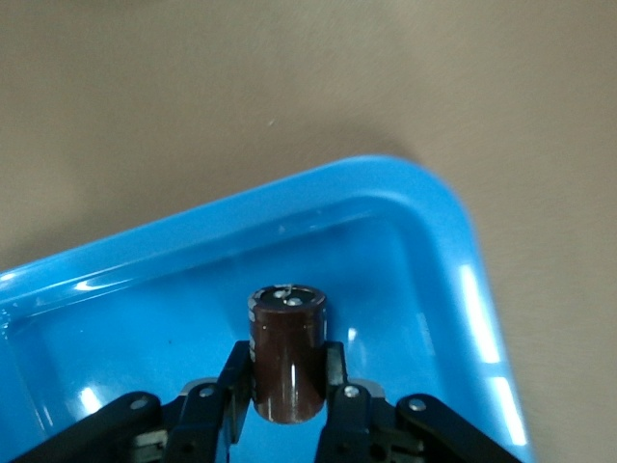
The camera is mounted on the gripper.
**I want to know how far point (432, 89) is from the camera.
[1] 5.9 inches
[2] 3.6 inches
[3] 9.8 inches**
[1]

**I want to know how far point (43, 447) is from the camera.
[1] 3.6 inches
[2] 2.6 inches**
[1]

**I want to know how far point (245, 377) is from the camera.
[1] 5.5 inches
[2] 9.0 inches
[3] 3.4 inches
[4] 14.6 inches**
[1]

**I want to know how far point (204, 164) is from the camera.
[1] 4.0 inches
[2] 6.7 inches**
[2]

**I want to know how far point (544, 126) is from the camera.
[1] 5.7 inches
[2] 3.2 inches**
[1]

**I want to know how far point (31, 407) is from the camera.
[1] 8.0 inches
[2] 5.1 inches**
[1]

